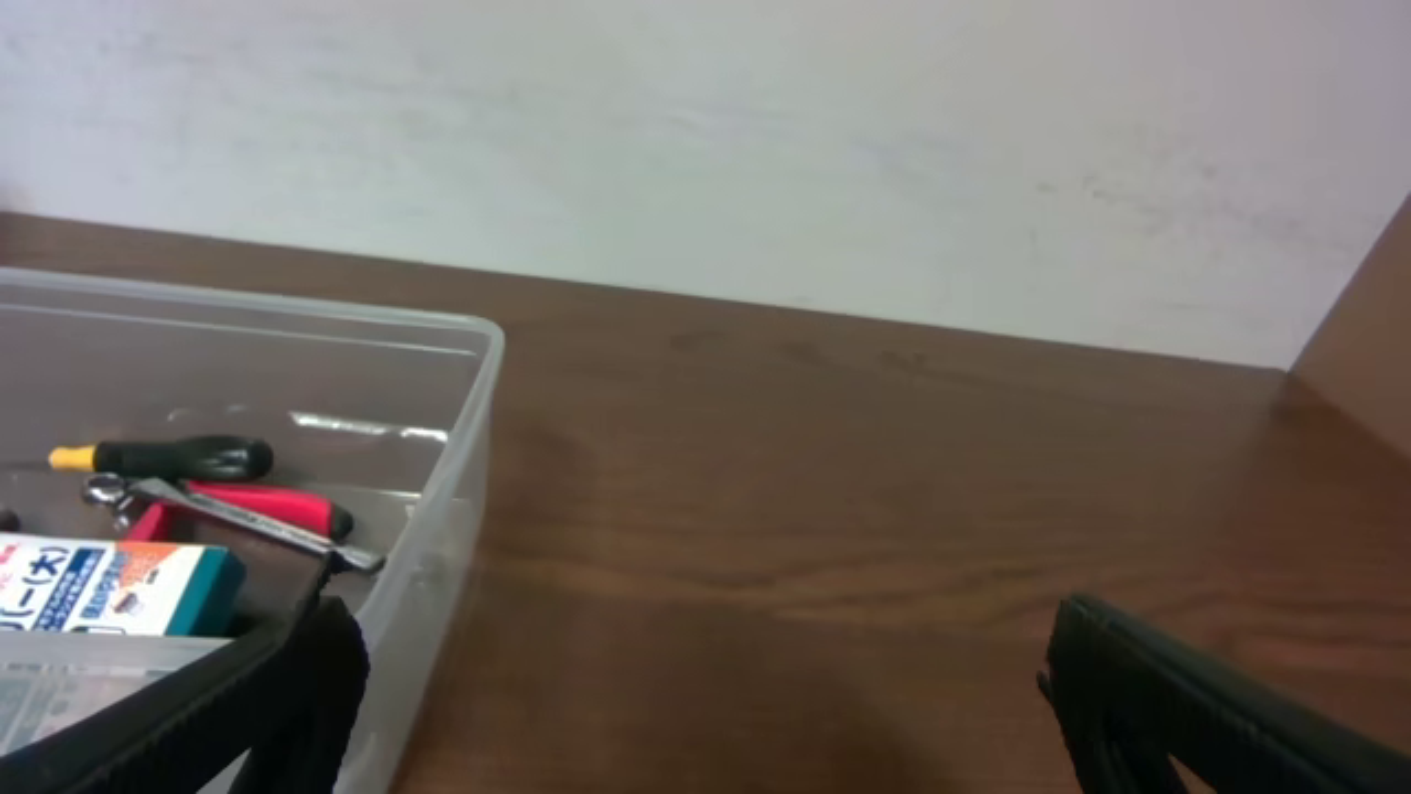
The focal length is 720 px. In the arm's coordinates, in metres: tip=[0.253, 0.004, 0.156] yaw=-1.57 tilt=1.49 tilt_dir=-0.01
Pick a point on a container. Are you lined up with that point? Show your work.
Container: pixel (349, 382)
Spot straight below the gripper: below the picture
Offset right in the picture ≈ -0.154 m
Offset up in the picture ≈ 0.222 m
Picture right, in the arm's axes = (cos(yaw), sin(yaw)) = (cos(-1.57), sin(-1.57)) = (0.001, -1.000)
Picture up, in the arm's axes = (-sin(yaw), cos(yaw)) = (1.000, 0.001)
Move = offset right × picture right + offset up × picture up = -0.154 × (0.001, -1.000) + 0.222 × (1.000, 0.001) = (0.222, 0.154) m
Target = tip + move = (0.253, 0.004) + (0.222, 0.154) = (0.475, 0.158) m
Distance to move = √(0.222² + 0.154²) = 0.270 m
Lined up (within 0.02 m)? 0.270 ≥ 0.02, so no
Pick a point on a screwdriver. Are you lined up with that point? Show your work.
Screwdriver: pixel (217, 459)
Spot straight below the gripper: below the picture
Offset right in the picture ≈ -0.209 m
Offset up in the picture ≈ 0.200 m
Picture right, in the arm's axes = (cos(yaw), sin(yaw)) = (cos(-1.57), sin(-1.57)) = (0.001, -1.000)
Picture up, in the arm's axes = (-sin(yaw), cos(yaw)) = (1.000, 0.001)
Move = offset right × picture right + offset up × picture up = -0.209 × (0.001, -1.000) + 0.200 × (1.000, 0.001) = (0.200, 0.209) m
Target = tip + move = (0.253, 0.004) + (0.200, 0.209) = (0.453, 0.213) m
Distance to move = √(0.200² + 0.209²) = 0.289 m
Lined up (within 0.02 m)? 0.289 ≥ 0.02, so no
